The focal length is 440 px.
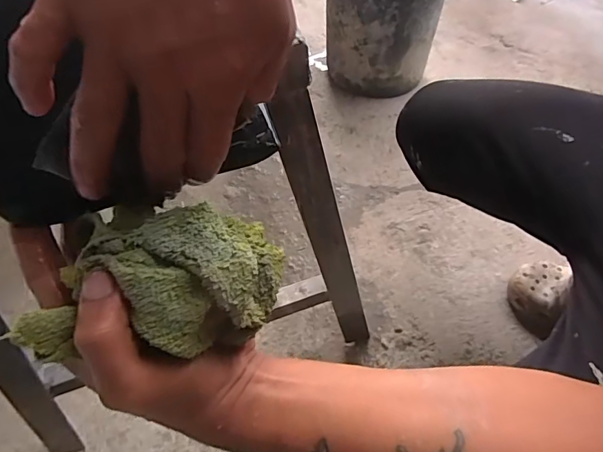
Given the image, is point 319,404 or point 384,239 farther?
point 384,239

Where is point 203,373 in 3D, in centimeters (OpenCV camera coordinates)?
(-4.7, 7.2, 23.8)

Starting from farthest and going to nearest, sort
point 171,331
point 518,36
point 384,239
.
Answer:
1. point 518,36
2. point 384,239
3. point 171,331

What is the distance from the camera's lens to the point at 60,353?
0.22m

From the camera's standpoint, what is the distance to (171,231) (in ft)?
0.71

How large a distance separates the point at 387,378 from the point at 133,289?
0.14m

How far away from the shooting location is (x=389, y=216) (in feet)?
2.69

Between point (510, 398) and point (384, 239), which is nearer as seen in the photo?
point (510, 398)

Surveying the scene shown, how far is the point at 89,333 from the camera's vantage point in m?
0.20

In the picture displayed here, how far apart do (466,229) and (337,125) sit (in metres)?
0.37

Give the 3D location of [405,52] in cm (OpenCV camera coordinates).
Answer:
(24.1, -40.0, 95.1)

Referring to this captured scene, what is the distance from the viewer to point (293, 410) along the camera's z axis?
0.25 m

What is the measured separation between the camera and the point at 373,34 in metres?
0.90

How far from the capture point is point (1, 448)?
0.66 m

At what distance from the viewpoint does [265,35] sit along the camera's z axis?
0.18 meters

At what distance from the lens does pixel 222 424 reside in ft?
0.80

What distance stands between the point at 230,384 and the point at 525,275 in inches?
23.54

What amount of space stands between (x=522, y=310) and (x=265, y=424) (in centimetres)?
58.1

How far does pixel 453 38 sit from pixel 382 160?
0.60 m

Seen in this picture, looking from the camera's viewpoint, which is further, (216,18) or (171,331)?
(171,331)

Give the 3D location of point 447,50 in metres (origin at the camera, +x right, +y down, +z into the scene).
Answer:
(0.422, -0.503, 1.178)

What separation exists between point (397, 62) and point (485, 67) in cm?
35.1

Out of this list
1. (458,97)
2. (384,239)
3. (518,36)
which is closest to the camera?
(458,97)
